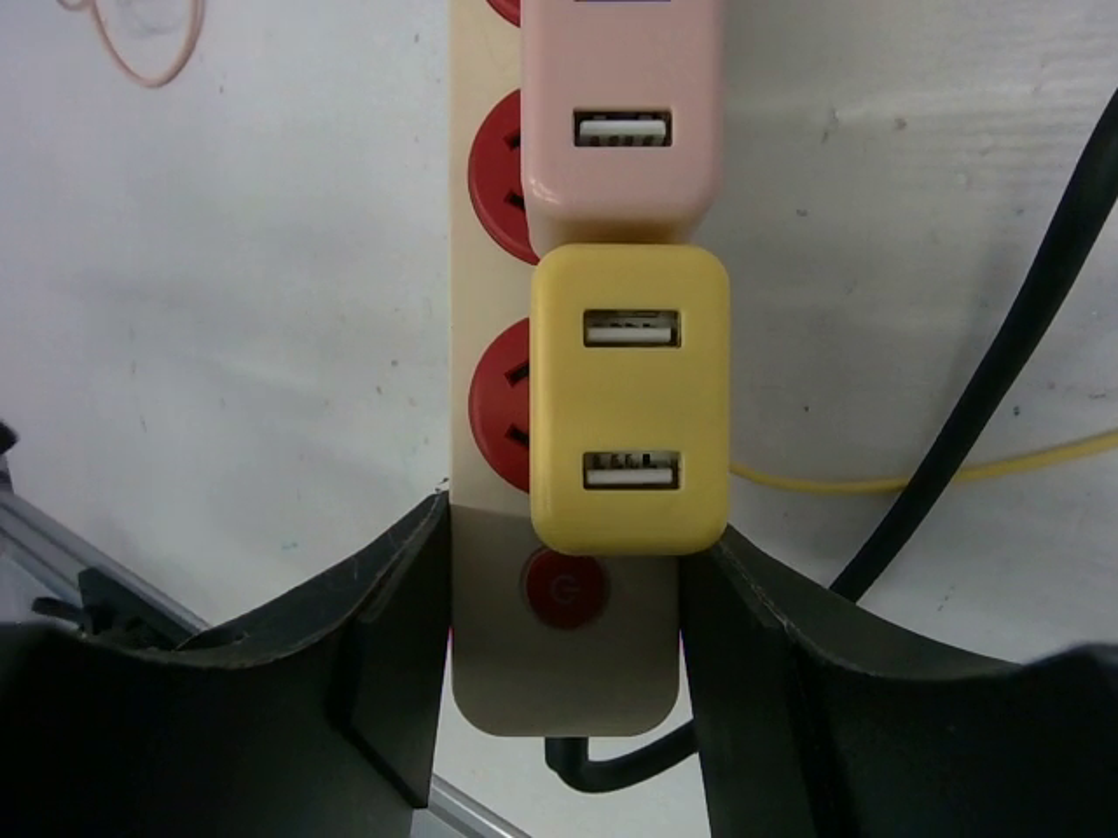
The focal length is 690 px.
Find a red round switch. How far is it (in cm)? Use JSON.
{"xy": [565, 585], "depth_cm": 13.0}
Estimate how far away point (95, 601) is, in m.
0.475
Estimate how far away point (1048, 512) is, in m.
0.150
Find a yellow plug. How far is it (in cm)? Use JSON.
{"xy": [631, 318], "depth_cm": 9.8}
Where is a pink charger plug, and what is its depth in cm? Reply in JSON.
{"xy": [622, 74], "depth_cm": 9.3}
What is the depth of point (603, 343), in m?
0.098
